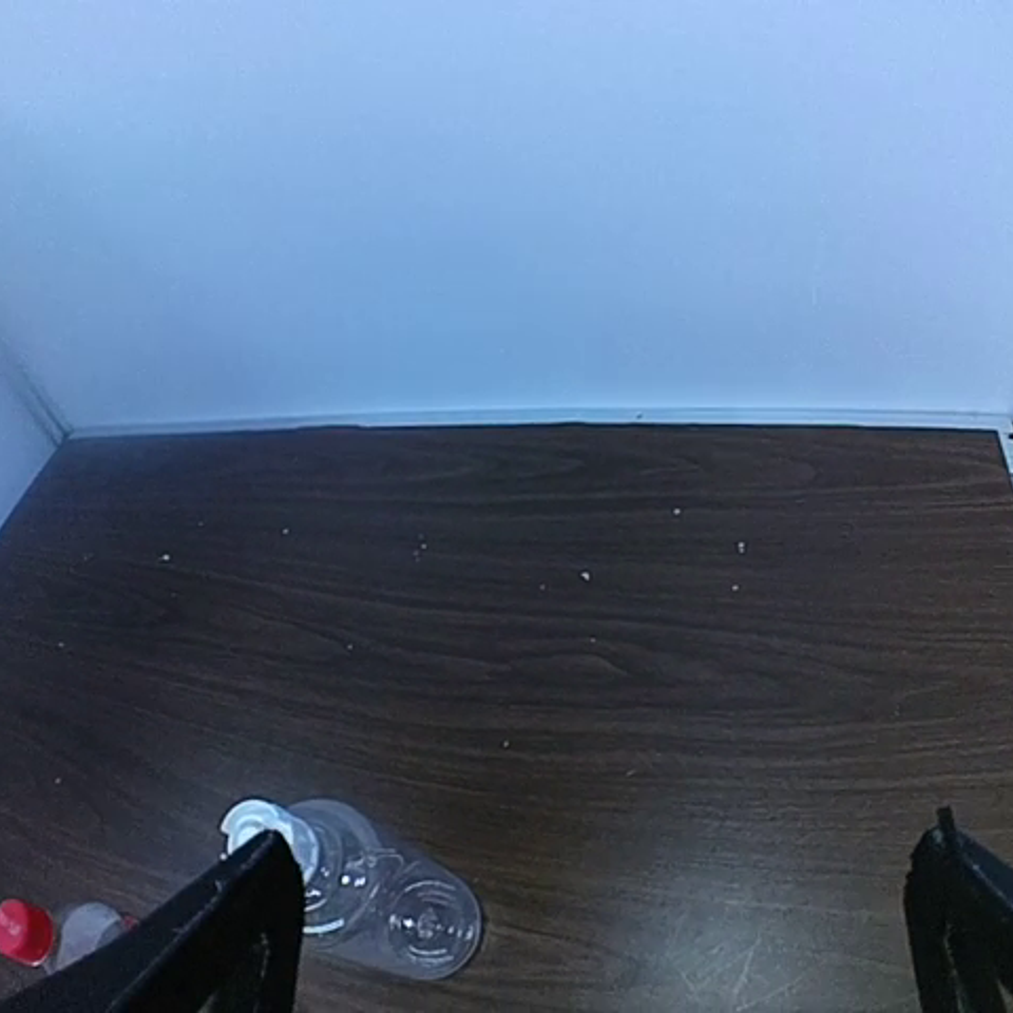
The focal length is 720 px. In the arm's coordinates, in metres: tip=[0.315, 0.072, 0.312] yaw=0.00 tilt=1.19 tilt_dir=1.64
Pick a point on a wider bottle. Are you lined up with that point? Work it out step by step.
Wider bottle: at (385, 908)
Going straight down, the gripper lands at: (702, 1008)
Offset right in the image ≈ -0.125 m
Offset up in the image ≈ 0.034 m
Image right, in the arm's axes = (cos(yaw), sin(yaw)) = (cos(0.00), sin(0.00)) = (1.000, 0.000)
Image up, in the arm's axes = (-sin(yaw), cos(yaw)) = (0.000, 1.000)
Move = offset right · image right + offset up · image up = -0.125 · (1.000, 0.000) + 0.034 · (0.000, 1.000) = (-0.125, 0.034) m
Goal = tip + move = (0.315, 0.072) + (-0.125, 0.034) = (0.190, 0.106) m
Length of the move = √((-0.125)² + 0.034²) = 0.130 m
Lined up (within 0.02 m)? 0.130 ≥ 0.02, so no
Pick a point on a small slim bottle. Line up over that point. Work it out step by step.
Small slim bottle: at (58, 929)
Going straight down, the gripper lands at: (702, 1008)
Offset right in the image ≈ -0.295 m
Offset up in the image ≈ -0.009 m (as if seen from straight overhead; perspective puts the point's pixel above the landing spot)
Image right, in the arm's axes = (cos(yaw), sin(yaw)) = (cos(0.00), sin(0.00)) = (1.000, 0.000)
Image up, in the arm's axes = (-sin(yaw), cos(yaw)) = (0.000, 1.000)
Move = offset right · image right + offset up · image up = -0.295 · (1.000, 0.000) + (-0.009) · (0.000, 1.000) = (-0.295, -0.009) m
Goal = tip + move = (0.315, 0.072) + (-0.295, -0.009) = (0.020, 0.063) m
Length of the move = √((-0.295)² + (-0.009)²) = 0.295 m
Lined up to begin with (within 0.02 m)? 0.295 ≥ 0.02, so no
